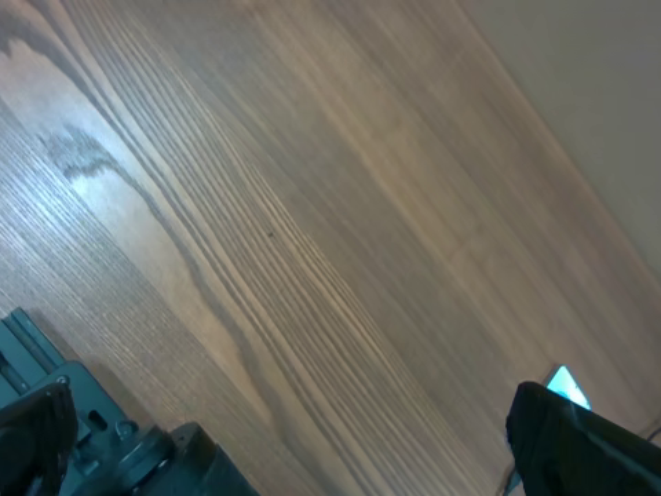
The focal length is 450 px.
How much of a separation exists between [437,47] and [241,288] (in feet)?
1.574

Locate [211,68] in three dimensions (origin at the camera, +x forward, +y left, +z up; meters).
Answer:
(0.448, 0.122, 0.184)

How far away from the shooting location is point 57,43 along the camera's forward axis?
0.373m

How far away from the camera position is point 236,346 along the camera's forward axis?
0.380m

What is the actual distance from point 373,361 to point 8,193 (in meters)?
0.351

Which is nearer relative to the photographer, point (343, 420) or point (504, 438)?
point (343, 420)

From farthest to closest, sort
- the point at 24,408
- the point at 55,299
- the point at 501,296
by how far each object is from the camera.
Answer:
the point at 501,296
the point at 55,299
the point at 24,408

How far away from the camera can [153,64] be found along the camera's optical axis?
1.365ft

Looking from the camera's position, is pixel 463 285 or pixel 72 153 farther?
pixel 463 285

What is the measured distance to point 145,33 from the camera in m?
0.420

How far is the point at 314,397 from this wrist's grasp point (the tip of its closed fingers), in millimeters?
326

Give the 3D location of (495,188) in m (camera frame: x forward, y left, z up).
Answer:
(0.630, -0.224, 0.082)

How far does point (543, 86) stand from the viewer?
0.722 metres

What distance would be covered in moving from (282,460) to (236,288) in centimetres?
15.2

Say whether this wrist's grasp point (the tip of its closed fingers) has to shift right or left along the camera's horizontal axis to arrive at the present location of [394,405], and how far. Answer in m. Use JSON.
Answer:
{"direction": "right", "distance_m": 0.071}

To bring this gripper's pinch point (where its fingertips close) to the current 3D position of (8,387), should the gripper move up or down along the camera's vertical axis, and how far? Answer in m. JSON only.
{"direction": "down", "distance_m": 0.058}

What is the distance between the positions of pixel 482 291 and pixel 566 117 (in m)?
0.361

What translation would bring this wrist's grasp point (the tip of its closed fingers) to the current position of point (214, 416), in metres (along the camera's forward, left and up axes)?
(0.260, 0.086, -0.103)

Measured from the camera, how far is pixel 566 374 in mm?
587

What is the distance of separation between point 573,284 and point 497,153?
8.42 inches

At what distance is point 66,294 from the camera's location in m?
0.324

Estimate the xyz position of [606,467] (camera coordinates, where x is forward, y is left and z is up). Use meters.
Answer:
(0.071, -0.042, -0.033)

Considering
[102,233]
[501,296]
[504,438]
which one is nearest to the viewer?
[102,233]

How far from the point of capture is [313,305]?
430 mm

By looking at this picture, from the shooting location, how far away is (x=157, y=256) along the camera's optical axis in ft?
1.206

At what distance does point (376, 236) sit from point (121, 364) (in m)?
0.286
